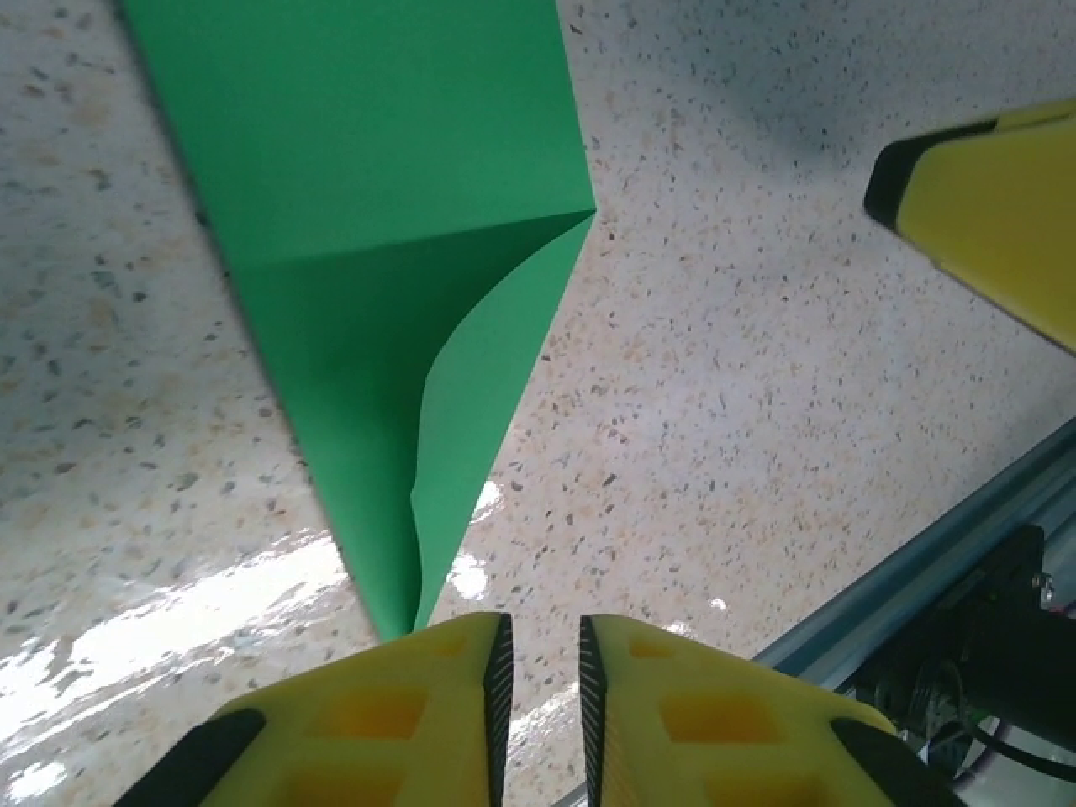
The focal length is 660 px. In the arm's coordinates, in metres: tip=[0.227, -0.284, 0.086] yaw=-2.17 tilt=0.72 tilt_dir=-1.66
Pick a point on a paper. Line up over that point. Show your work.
Paper: pixel (387, 253)
Where the gripper would land: (353, 511)
Gap right in the picture ≈ 0.010 m
Gap up in the picture ≈ 0.059 m
Picture right, in the arm's axes = (cos(yaw), sin(yaw)) = (cos(-2.17), sin(-2.17)) = (-0.564, -0.826)
Picture up, in the arm's axes = (-sin(yaw), cos(yaw)) = (0.826, -0.564)
Move = gap right × picture right + gap up × picture up = 0.010 × (-0.564, -0.826) + 0.059 × (0.826, -0.564) = (0.043, -0.042) m
Goal = tip + move = (0.227, -0.284) + (0.043, -0.042) = (0.270, -0.326) m
Distance to move = √(0.043² + (-0.042)²) = 0.060 m
Lined up already (within 0.02 m)? 0.060 ≥ 0.02, so no
